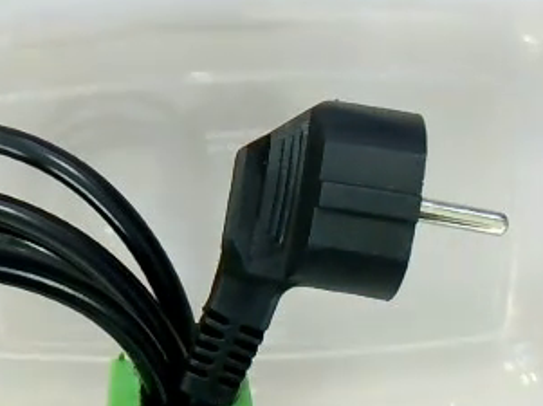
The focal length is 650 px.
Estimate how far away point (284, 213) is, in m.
0.111
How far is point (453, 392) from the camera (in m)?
0.291
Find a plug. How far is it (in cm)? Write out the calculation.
Position in the image: (325, 204)
Endpoints: (246, 147), (336, 291)
Apparent size = sqrt((336 - 246)**2 + (291 - 147)**2) = 170 px
Actual size ~ 3.0 cm
Distance from the camera = focal length * actual size / apparent size = 650 * 3.0 / 170 = 11.5 cm
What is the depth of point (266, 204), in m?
0.112
